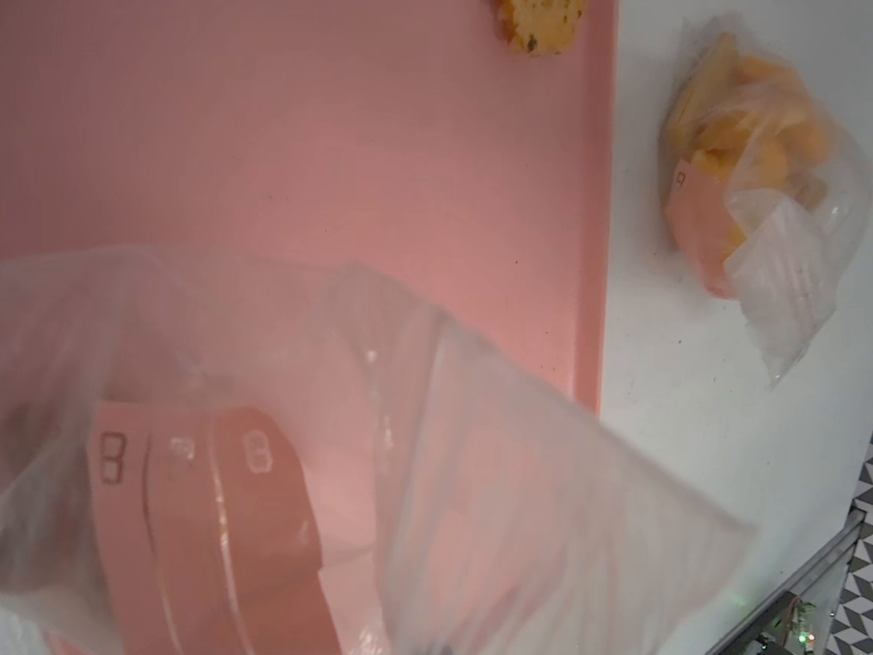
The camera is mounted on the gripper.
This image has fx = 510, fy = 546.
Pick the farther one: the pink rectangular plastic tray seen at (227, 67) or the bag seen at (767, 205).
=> the bag
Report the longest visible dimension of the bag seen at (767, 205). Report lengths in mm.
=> about 111 mm
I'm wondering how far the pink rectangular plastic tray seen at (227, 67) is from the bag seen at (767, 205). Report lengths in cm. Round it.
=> about 21 cm
